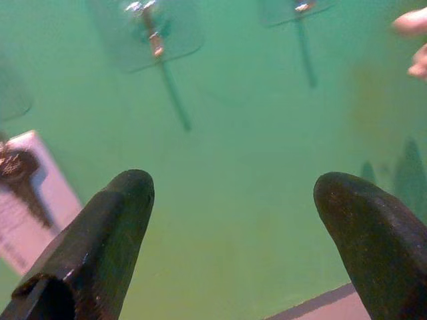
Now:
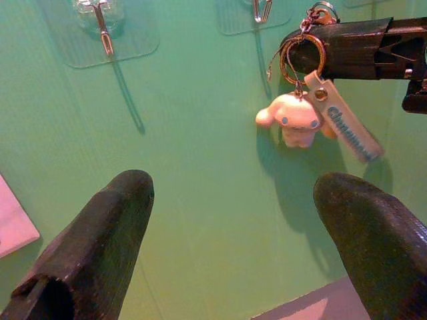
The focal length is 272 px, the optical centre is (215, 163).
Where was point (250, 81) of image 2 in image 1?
[292, 71]
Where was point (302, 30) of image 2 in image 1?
moved
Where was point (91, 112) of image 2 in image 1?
[140, 112]
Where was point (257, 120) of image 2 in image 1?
moved
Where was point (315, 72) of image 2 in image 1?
moved
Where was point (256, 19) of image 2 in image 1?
[298, 6]
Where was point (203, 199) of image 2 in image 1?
[246, 190]
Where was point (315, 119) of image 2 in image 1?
moved
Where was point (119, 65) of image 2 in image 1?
[165, 65]
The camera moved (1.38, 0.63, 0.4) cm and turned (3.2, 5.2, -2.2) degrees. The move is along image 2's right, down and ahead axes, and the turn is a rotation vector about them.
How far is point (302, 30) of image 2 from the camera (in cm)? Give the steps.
Same point in image 1: it moved, so can't triangulate
Depth: about 16.8 cm
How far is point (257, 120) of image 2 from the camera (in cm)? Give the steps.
Same point in image 1: it moved, so can't triangulate
Depth: about 19.8 cm
